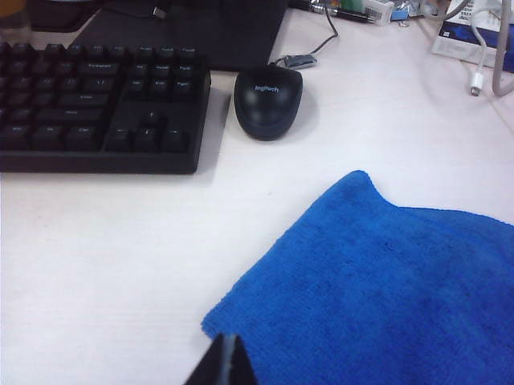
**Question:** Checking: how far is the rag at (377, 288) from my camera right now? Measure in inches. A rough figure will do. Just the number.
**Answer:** 8

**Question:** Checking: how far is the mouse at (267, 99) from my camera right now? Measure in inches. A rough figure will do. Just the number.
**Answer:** 12

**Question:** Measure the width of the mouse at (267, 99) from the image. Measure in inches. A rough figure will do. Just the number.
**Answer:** 2

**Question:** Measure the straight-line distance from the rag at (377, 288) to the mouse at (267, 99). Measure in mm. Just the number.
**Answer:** 181

